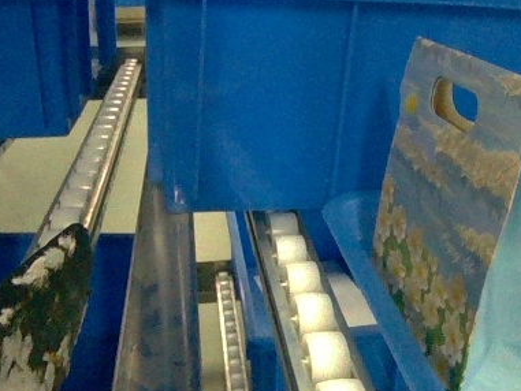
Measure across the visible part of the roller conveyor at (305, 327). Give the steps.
True size ≈ 4.2 cm
Edge pixels: (277, 340), (341, 313)
Size in pixels = sqrt((341 - 277)^2 + (340 - 313)^2) = 69 px
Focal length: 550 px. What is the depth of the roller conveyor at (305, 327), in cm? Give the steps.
Depth = focal length * true size / size in pixels = 550 * 4.2 / 69 = 33.5 cm
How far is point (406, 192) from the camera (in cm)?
31.1
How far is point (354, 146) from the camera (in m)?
0.41
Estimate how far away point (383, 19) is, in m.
0.38
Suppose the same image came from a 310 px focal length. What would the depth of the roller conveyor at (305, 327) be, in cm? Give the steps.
Depth = focal length * true size / size in pixels = 310 * 4.2 / 69 = 18.9 cm
